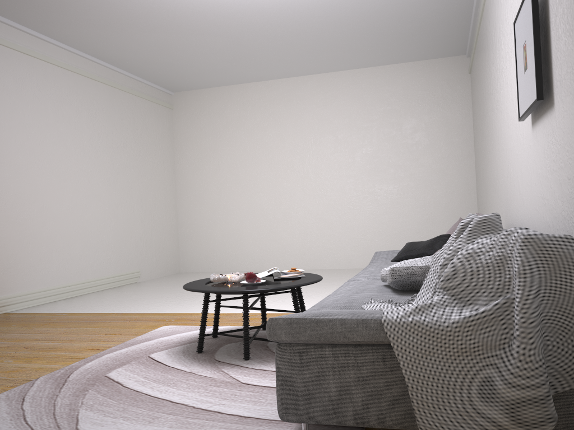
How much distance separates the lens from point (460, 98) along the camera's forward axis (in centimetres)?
758

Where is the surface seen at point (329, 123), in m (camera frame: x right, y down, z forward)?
(0.38, -1.51, 8.12)

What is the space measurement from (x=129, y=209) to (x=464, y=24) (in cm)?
536

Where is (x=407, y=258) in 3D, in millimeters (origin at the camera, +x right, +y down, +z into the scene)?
(789, 337, 3901)

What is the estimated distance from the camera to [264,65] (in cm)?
755

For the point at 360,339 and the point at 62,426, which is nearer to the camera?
the point at 360,339

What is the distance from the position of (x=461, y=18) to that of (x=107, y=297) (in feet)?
18.2

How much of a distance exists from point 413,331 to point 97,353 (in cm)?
255

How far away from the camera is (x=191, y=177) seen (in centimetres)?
878

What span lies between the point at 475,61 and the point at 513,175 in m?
3.46

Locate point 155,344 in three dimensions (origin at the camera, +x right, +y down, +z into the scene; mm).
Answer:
(-1070, 910, 3513)

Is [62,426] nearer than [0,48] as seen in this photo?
Yes

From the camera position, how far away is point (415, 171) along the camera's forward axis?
777cm

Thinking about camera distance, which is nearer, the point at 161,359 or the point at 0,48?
the point at 161,359

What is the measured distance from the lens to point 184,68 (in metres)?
7.49

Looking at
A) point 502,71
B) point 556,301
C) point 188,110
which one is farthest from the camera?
point 188,110

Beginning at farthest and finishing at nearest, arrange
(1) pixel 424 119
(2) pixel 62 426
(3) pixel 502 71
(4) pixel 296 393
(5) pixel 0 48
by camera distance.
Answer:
1. (1) pixel 424 119
2. (5) pixel 0 48
3. (3) pixel 502 71
4. (2) pixel 62 426
5. (4) pixel 296 393

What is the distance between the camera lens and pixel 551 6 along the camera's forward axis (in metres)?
2.24

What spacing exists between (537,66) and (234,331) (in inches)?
93.1

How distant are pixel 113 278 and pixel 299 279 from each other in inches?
178

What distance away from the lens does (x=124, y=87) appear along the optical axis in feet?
24.6

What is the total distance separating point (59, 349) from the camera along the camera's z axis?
11.7 ft

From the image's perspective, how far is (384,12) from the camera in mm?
5811
